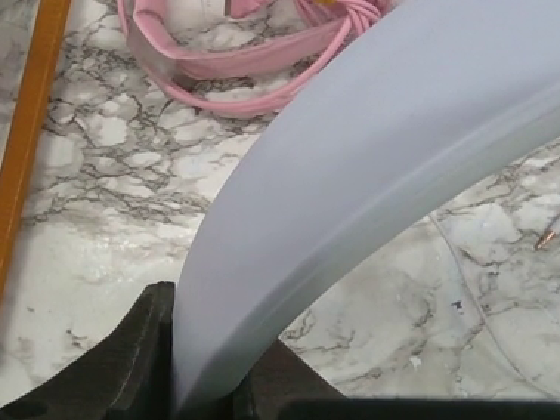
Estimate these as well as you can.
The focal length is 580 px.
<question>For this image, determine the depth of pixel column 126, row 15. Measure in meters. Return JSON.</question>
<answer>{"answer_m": 0.394}</answer>
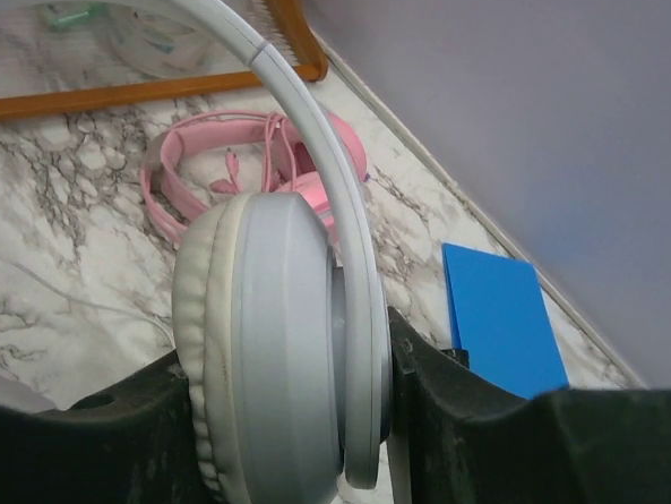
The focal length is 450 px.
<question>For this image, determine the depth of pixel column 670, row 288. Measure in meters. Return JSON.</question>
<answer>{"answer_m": 0.535}</answer>
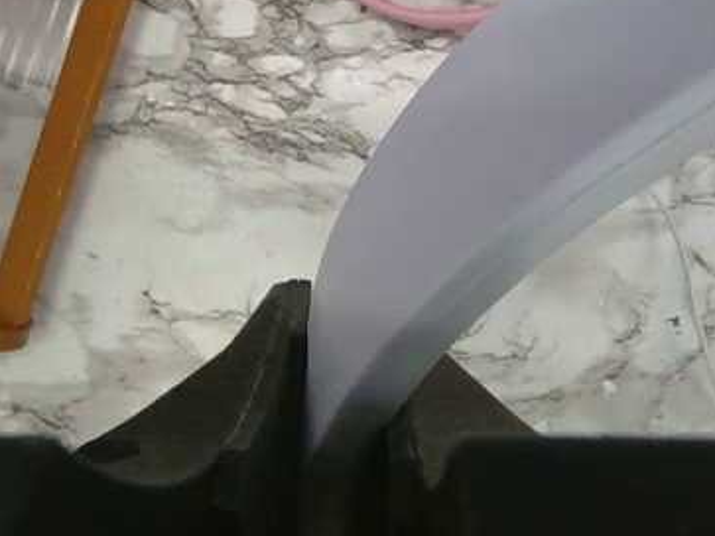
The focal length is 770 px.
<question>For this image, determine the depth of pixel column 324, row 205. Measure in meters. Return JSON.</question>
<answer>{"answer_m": 0.386}</answer>
